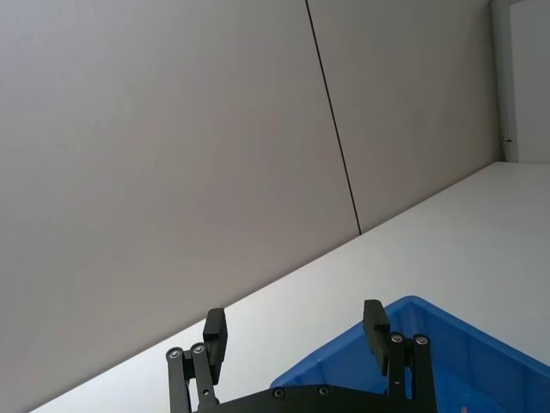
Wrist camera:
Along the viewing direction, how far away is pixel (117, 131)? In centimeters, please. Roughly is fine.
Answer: 44
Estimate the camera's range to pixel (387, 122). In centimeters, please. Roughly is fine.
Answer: 65
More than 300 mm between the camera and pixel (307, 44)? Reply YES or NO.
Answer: YES.
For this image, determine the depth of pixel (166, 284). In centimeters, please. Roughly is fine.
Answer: 50
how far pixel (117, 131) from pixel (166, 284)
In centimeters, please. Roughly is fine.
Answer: 23
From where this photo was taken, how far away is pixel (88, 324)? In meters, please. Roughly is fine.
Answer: 0.46
